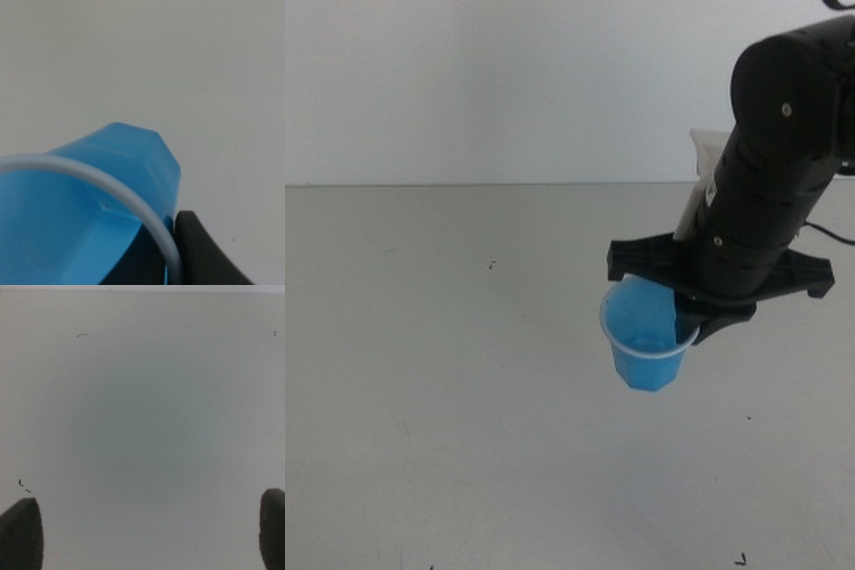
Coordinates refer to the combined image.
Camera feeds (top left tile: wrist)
From the camera's viewpoint, is the cup at (x=74, y=210) closer in than the spot at pixel (x=64, y=19)?
Yes.
How far does the spot at pixel (x=61, y=70) lie from the point of view of this shot? Use a full sentence.
The distance between the lens and the spot at pixel (x=61, y=70) is 23 centimetres.
Which is further into the scene, the spot at pixel (x=57, y=242) or the spot at pixel (x=266, y=213)? Use a full sentence.
Seen from the camera, of the spot at pixel (x=57, y=242) and the spot at pixel (x=266, y=213) the further one is the spot at pixel (x=266, y=213).
Please determine how far apart the spot at pixel (x=1, y=19) and the cup at (x=74, y=210) are. Use a full sentence.
The direct distance between the spot at pixel (x=1, y=19) and the cup at (x=74, y=210) works out to 14 centimetres.
Compute the depth of the spot at pixel (x=166, y=119) in camera coordinates. Use a full sentence.
The distance between the lens and the spot at pixel (x=166, y=119) is 22 centimetres.
From this vantage point, how far off is the spot at pixel (x=255, y=234)? Use a full sentence.
The estimated depth of the spot at pixel (x=255, y=234) from the camera is 22 centimetres.
